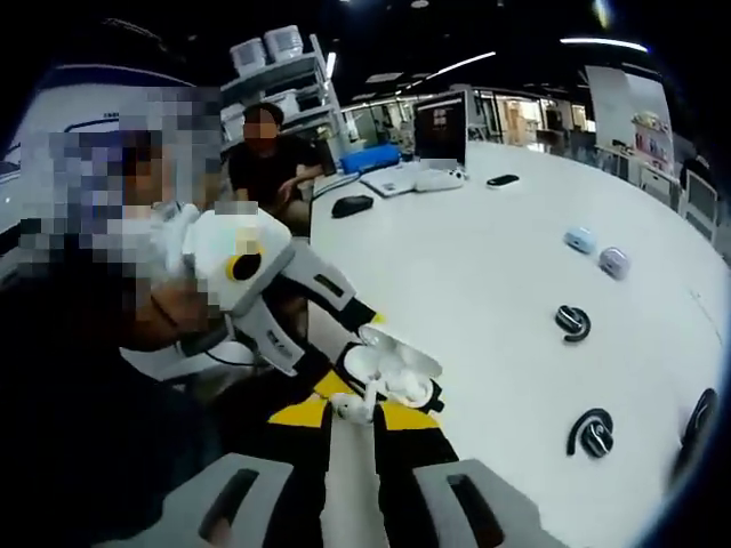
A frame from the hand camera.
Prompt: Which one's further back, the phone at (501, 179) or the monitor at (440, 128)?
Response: monitor

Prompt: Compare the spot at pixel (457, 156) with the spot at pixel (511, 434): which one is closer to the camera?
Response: spot at pixel (511, 434)

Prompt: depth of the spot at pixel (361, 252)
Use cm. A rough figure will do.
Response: 37

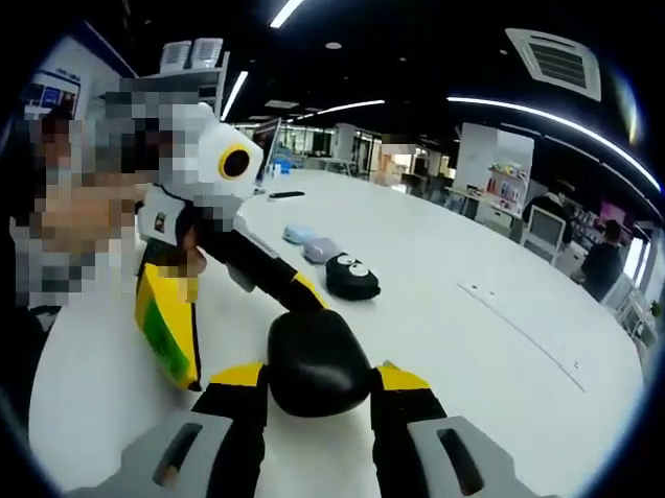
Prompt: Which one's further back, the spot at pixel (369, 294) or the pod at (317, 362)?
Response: spot at pixel (369, 294)

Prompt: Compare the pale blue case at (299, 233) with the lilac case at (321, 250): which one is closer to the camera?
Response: lilac case

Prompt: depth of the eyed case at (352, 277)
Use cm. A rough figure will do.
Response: 23

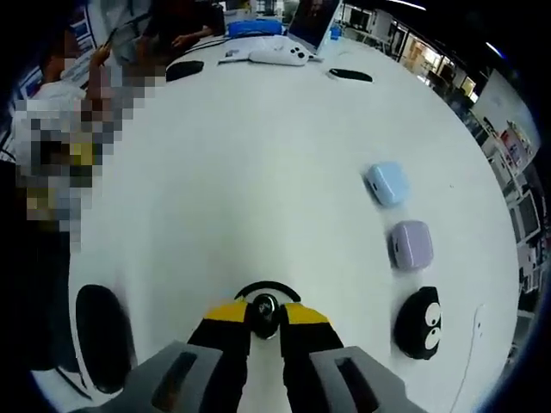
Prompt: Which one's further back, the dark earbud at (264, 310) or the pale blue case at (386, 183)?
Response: pale blue case

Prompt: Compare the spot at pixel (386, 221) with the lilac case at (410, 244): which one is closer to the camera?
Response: lilac case at (410, 244)

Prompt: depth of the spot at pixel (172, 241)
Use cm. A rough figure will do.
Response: 15

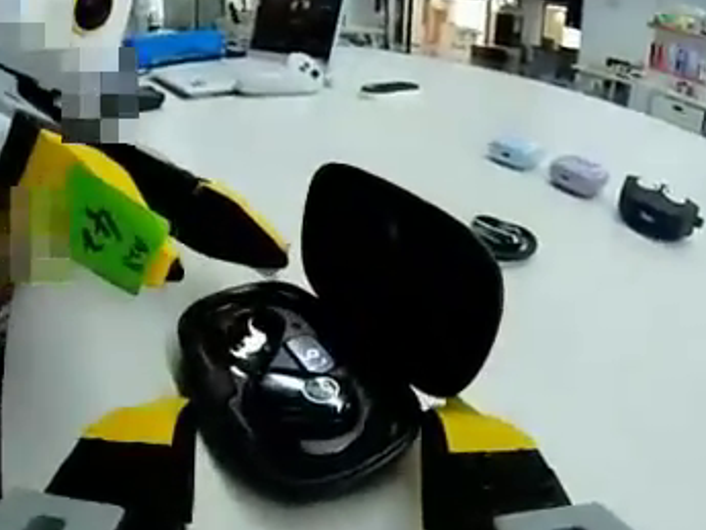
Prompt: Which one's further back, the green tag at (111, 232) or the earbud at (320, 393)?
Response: earbud

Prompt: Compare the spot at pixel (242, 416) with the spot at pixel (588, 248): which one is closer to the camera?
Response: spot at pixel (242, 416)

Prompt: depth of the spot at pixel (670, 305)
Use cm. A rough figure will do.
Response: 20

